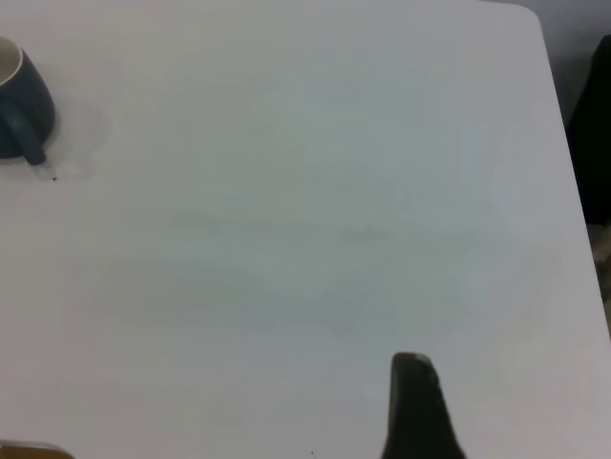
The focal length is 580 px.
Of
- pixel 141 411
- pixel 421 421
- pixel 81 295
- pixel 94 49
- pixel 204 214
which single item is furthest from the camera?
pixel 94 49

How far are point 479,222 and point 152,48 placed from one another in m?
0.398

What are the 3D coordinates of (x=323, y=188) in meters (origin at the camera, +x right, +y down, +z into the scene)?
(0.022, -0.044, 0.561)

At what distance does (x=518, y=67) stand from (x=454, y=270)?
0.928 ft

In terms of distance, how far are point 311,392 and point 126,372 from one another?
147 mm

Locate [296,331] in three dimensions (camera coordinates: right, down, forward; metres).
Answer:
(-0.003, 0.081, 0.484)

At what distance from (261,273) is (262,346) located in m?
0.067

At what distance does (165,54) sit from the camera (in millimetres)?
645

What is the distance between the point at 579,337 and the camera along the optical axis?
49.5 centimetres

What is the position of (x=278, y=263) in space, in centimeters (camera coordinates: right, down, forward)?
(-2.0, 2.6, 51.6)

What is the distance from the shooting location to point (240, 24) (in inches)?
26.66

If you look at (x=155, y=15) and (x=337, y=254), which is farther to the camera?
(x=155, y=15)

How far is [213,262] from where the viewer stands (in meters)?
0.514

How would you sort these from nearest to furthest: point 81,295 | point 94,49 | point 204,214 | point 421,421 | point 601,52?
point 421,421
point 81,295
point 204,214
point 94,49
point 601,52

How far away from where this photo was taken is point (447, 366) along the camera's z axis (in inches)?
18.74

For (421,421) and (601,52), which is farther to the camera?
(601,52)

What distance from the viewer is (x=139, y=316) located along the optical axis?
1.588ft

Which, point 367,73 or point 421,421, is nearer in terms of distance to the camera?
point 421,421

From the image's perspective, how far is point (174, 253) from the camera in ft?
1.693

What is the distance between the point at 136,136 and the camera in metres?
0.583

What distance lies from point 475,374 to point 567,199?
0.694 feet

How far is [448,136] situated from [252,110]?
0.673ft

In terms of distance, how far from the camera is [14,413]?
44.1cm
